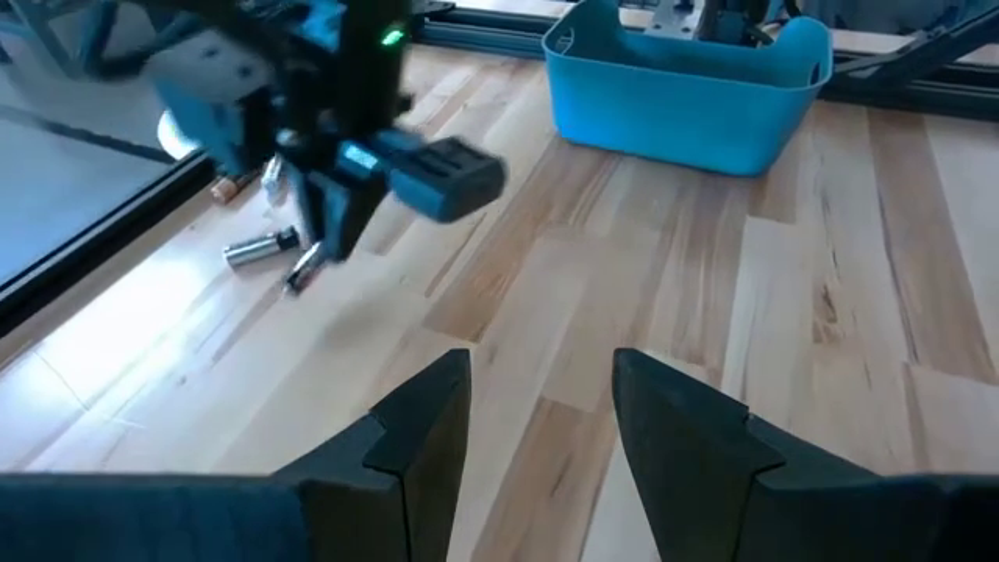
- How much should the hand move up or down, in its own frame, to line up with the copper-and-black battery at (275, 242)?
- The gripper should go 1.4 inches down.
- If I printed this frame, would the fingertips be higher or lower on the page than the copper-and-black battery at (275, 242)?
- In the frame, the fingertips appear lower than the copper-and-black battery at (275, 242).
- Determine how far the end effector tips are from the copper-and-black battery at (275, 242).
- Looks like 11.5 inches.
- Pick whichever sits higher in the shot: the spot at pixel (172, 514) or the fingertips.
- The fingertips are higher in the shot.
